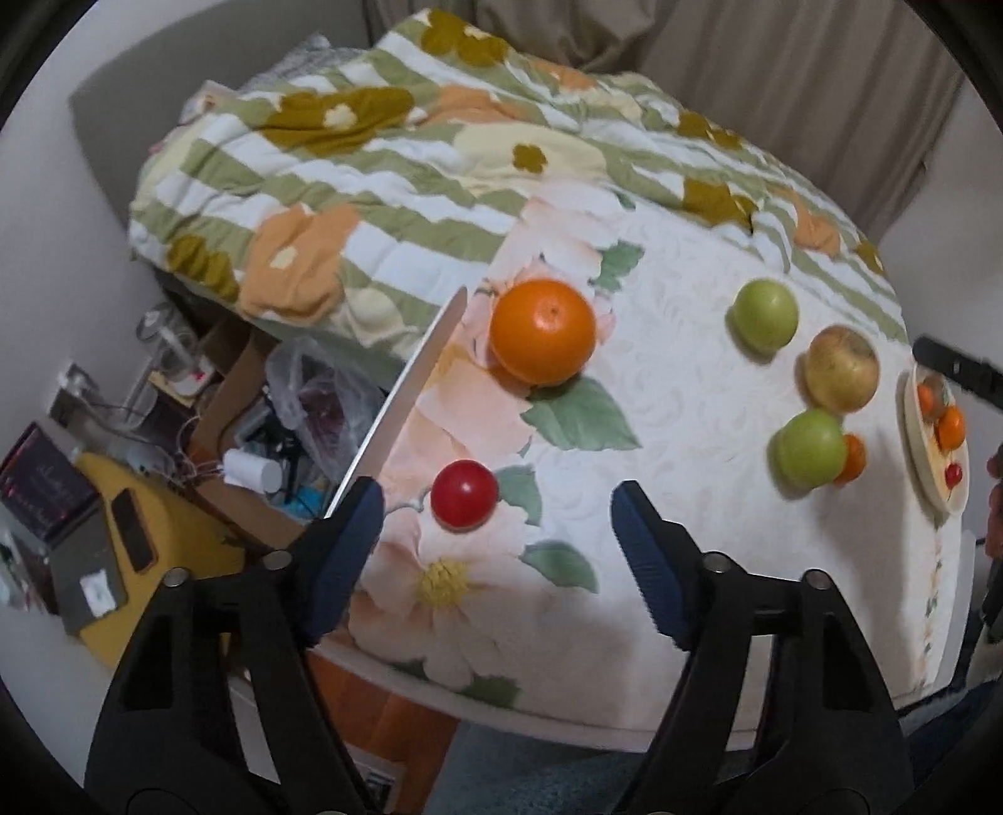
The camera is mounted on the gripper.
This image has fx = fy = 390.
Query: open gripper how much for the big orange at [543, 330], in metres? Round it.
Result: 0.06 metres
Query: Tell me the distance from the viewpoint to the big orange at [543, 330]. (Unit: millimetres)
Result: 189 millimetres
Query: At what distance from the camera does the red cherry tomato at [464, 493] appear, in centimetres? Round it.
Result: 17 centimetres
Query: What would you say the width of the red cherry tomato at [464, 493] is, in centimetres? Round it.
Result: 3 centimetres
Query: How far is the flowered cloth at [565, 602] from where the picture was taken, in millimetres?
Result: 170 millimetres
